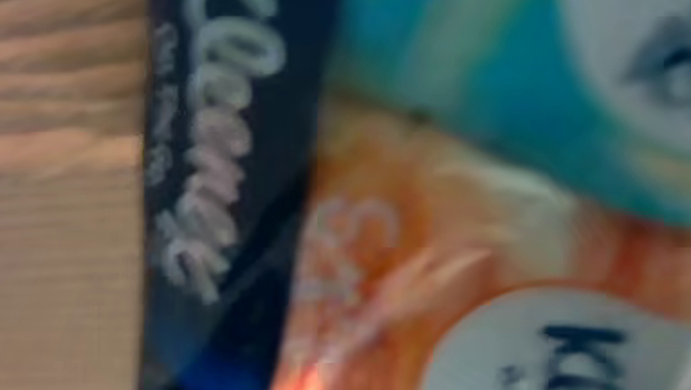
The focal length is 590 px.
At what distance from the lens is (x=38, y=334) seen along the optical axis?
185mm

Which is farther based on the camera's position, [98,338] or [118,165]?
[98,338]

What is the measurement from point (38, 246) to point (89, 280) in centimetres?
1.6

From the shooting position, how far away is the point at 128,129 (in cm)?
14.7

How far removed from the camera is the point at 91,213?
16.0 centimetres

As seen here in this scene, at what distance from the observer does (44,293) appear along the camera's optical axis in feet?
0.582

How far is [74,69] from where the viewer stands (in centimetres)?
14.7

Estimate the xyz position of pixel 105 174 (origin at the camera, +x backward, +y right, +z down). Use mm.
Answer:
(-154, -58, -5)

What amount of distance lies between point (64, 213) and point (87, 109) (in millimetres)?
31

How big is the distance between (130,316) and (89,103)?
0.191ft

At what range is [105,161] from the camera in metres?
0.153

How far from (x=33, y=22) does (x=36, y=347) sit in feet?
0.315

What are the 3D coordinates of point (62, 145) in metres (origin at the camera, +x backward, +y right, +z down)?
(-0.156, -0.068, -0.012)

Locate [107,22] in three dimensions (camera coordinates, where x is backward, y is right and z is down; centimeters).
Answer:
(-13.9, -5.1, -3.7)

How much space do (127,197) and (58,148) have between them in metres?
0.021

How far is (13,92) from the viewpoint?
0.156 meters

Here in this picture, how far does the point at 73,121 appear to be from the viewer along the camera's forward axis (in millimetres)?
152

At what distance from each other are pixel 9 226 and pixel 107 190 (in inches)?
1.44

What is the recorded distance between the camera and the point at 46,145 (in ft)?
0.517
